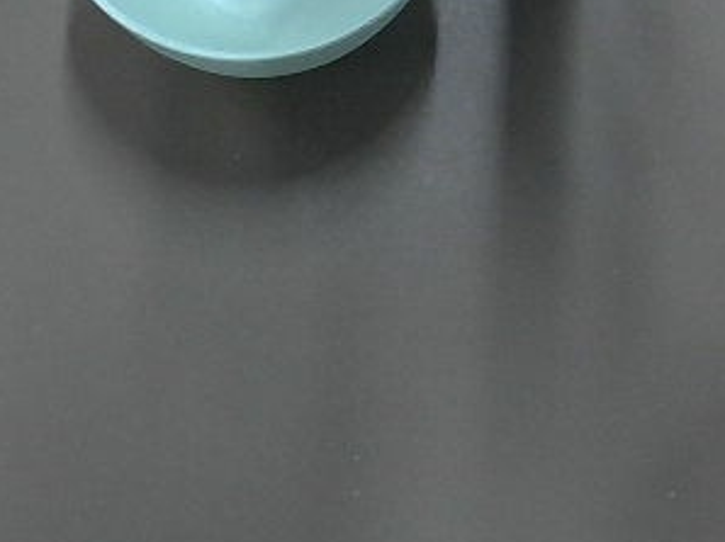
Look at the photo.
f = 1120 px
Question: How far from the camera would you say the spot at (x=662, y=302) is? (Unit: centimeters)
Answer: 39 centimeters

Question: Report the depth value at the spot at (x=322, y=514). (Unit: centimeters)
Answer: 38 centimeters

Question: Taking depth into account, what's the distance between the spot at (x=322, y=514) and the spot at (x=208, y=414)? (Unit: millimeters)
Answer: 52 millimeters

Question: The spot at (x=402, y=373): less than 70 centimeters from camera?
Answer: yep

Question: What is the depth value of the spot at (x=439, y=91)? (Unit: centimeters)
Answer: 41 centimeters

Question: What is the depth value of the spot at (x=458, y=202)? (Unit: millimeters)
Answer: 400 millimeters

